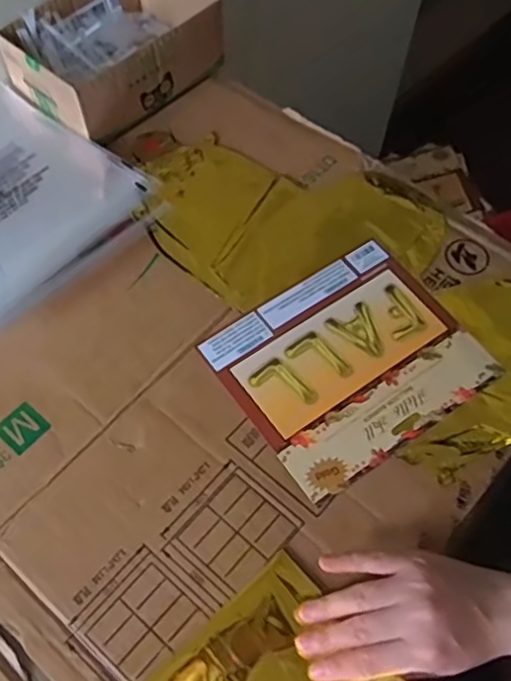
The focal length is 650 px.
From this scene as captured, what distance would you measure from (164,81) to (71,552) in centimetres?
45.8

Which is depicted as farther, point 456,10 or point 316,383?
point 456,10

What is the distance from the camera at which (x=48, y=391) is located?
20.06 inches

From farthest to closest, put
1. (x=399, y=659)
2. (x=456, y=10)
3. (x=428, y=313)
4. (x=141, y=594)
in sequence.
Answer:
(x=456, y=10), (x=428, y=313), (x=141, y=594), (x=399, y=659)

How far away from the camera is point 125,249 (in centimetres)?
58.3

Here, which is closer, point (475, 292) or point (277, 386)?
point (277, 386)

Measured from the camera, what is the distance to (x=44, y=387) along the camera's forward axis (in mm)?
512

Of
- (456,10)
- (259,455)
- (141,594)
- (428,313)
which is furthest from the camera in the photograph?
(456,10)

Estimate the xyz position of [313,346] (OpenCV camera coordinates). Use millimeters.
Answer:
(47, 6, 535)

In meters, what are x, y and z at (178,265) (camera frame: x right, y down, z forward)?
(-0.069, -0.066, 0.576)

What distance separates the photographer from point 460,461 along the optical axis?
1.639 ft

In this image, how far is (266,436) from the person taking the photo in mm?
497

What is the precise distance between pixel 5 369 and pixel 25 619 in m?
0.200

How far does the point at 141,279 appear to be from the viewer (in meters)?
0.569

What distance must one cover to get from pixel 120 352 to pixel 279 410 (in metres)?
0.141

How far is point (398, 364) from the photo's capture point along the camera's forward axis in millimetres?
533

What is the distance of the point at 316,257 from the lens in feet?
1.938

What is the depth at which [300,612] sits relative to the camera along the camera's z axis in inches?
16.87

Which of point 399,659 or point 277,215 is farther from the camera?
point 277,215

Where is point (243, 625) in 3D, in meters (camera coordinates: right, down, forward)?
(-0.008, 0.196, 0.431)

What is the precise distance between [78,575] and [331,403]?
9.04 inches

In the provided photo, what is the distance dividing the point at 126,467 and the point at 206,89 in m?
0.434

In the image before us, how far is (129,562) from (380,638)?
0.582 feet
